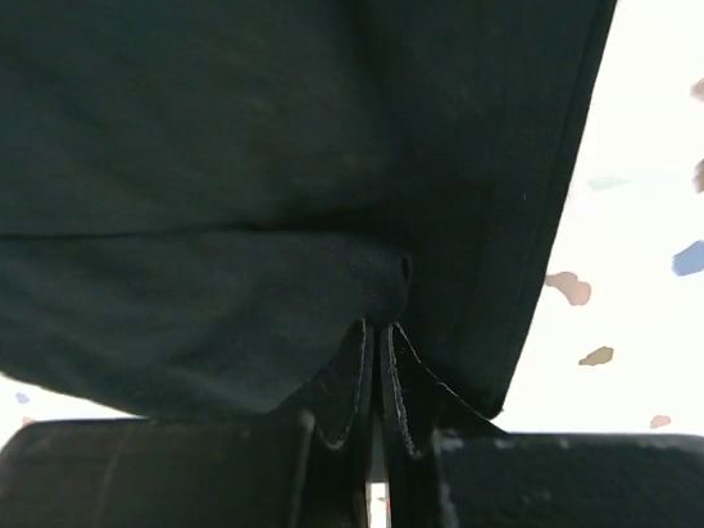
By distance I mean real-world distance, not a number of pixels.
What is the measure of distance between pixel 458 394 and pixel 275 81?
5.70 inches

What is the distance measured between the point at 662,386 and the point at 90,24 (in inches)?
9.75

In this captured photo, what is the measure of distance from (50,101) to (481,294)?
17.5 centimetres

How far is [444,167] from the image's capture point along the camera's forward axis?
165mm

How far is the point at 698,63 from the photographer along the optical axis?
131 mm

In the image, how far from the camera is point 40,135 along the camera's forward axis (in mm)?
200

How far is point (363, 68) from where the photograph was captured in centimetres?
15.5

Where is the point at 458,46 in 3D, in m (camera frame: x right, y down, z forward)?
(0.031, -0.063, 0.144)

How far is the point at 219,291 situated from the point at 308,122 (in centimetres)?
8.4

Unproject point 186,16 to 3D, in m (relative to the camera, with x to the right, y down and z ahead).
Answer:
(-0.052, -0.078, 0.161)

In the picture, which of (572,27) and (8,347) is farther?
(8,347)

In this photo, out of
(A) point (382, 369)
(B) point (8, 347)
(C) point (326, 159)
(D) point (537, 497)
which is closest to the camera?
(D) point (537, 497)

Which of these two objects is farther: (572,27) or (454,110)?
(454,110)

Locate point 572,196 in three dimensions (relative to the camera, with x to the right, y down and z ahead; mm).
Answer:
(72, -22, 161)

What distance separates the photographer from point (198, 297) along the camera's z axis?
219 mm

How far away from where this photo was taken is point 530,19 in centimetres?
13.5

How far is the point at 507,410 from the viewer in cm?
22.4

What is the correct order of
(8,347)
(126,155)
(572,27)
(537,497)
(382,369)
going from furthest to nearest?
(8,347)
(126,155)
(572,27)
(382,369)
(537,497)

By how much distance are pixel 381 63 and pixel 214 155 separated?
2.79 inches

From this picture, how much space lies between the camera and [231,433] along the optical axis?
0.111 ft

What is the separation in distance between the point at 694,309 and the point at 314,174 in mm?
143

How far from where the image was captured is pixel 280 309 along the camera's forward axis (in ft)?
0.69
